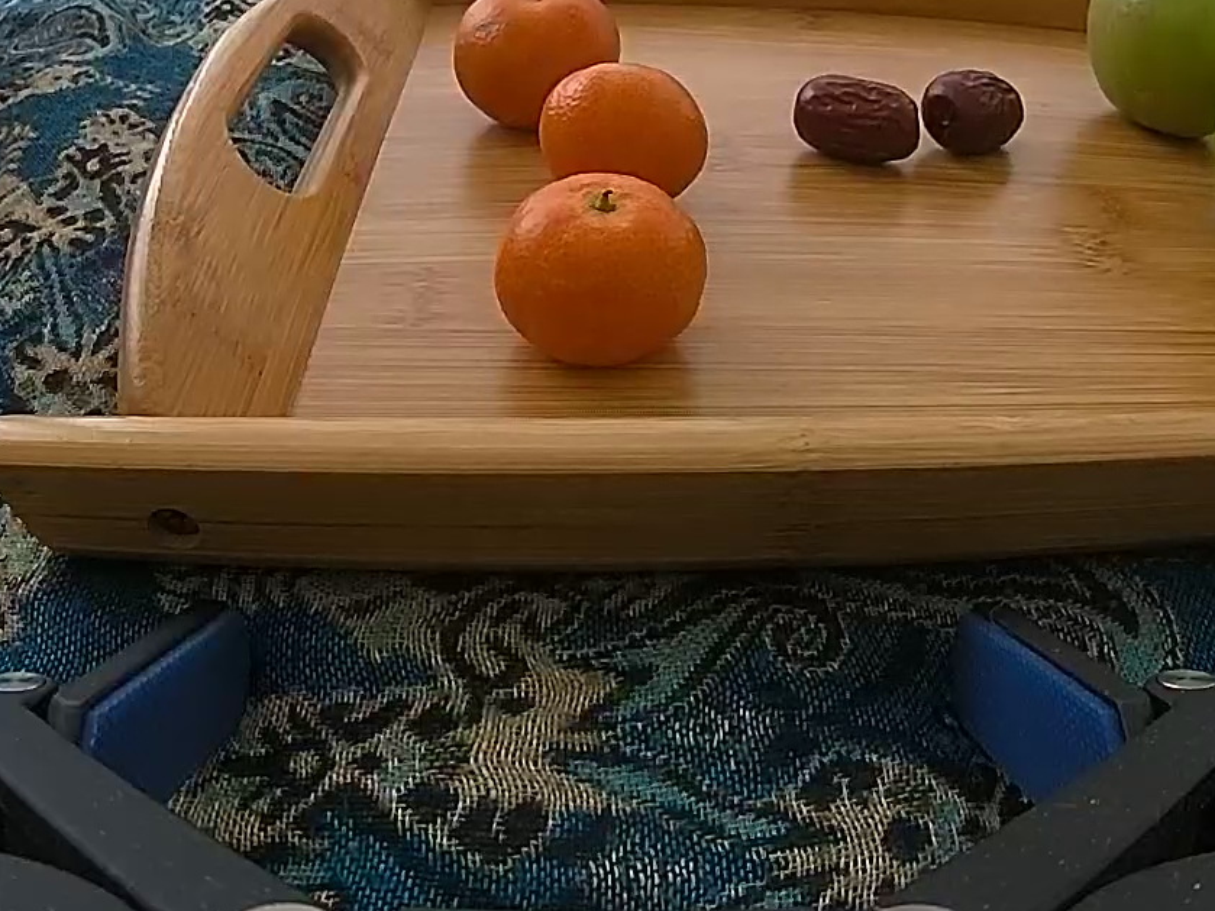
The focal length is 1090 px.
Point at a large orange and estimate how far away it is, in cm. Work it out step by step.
Position in the image: (600, 271)
Edges: (494, 269), (705, 269)
Apparent span = 705 − 494 = 211 px
Actual span ≈ 3.6 cm
Distance from the camera = focal length × actual span / apparent span = 1090 × 3.6 / 211 = 18.6 cm
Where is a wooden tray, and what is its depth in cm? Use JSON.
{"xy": [939, 355], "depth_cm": 19.6}
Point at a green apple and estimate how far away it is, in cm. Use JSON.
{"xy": [1172, 15], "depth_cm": 25.4}
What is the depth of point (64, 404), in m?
0.185
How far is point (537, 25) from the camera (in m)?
0.246
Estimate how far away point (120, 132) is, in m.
0.277
